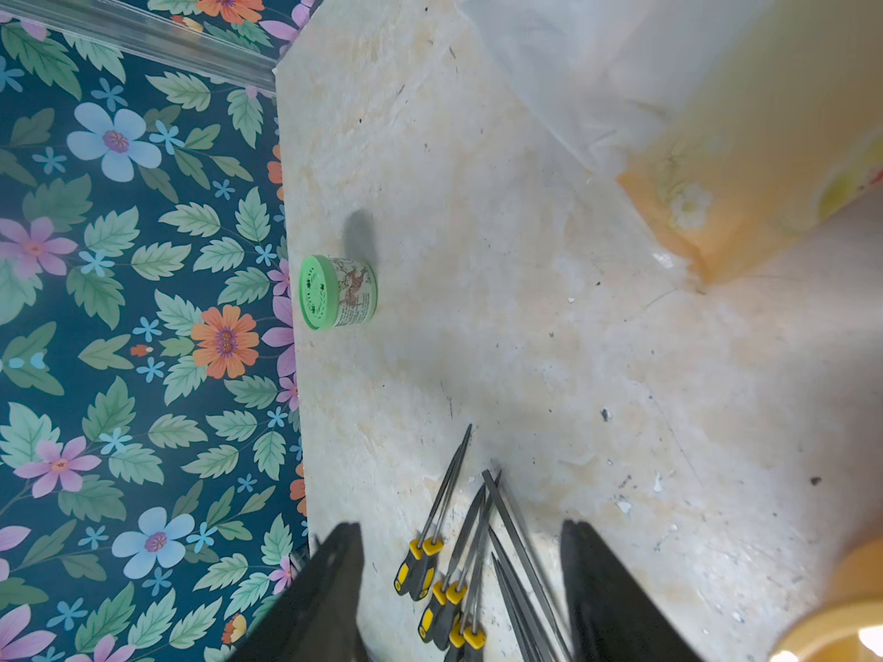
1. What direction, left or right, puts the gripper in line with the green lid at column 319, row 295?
left
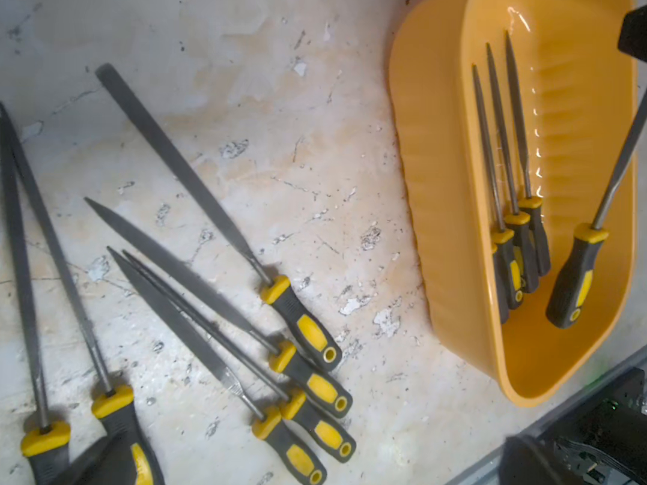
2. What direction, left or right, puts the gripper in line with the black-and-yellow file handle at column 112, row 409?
left
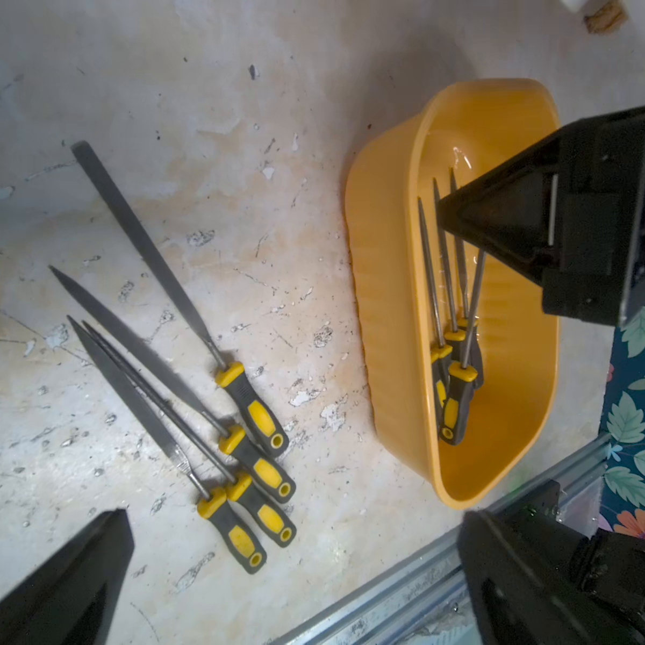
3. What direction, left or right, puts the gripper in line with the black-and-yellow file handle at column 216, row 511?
left
